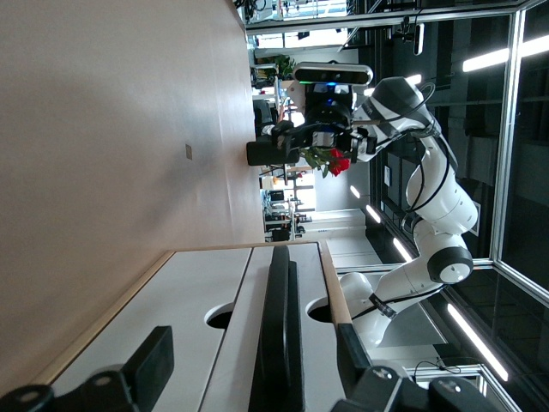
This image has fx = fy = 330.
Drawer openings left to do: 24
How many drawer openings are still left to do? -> There are 24 drawer openings left to do.
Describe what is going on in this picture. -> The view is turned sideways and shows pale panels with a black bar handle between dark gripper fingers. Beyond them is a white robot arm with a camera and black gripper at its end, with something red and green like a rose beside it. Metal framing, bright strip lights and a cluttered room fill the background.
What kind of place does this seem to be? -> It looks like an indoor robotics lab or workshop.
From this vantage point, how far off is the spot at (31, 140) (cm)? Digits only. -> 21.9
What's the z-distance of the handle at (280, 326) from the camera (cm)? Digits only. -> 19.7
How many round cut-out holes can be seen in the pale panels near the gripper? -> Two holes
